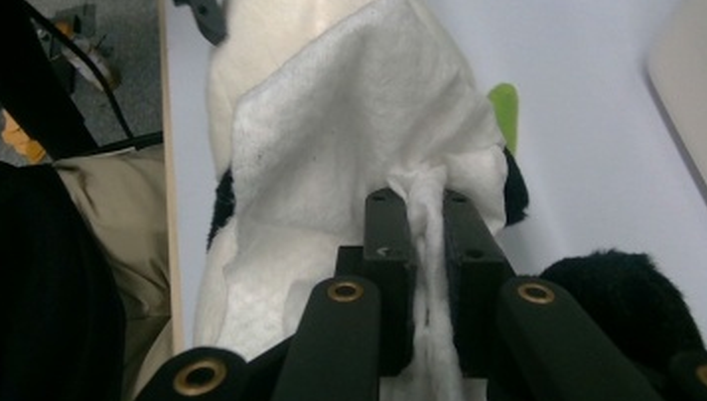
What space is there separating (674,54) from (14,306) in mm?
452

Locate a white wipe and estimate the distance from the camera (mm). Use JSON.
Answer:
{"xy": [348, 102], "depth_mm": 103}

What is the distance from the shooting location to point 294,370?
0.178ft

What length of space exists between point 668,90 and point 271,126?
273mm

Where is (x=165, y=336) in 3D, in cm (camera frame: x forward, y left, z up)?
(35.9, 15.2, -11.1)

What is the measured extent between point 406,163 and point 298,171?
30 millimetres

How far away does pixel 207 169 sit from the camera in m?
0.279

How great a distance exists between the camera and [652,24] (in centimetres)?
29.9

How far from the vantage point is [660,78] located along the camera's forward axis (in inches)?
10.32

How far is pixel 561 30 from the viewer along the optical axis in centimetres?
30.4

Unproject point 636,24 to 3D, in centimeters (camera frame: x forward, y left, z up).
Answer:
(30.0, -20.6, 12.8)

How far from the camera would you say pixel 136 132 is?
1134mm

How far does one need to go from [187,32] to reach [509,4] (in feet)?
0.810

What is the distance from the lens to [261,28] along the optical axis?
0.159 metres

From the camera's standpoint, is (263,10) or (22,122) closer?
(263,10)

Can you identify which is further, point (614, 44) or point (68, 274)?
point (68, 274)

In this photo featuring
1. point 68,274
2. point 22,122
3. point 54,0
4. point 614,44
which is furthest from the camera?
point 54,0

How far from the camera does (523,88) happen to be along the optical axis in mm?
285
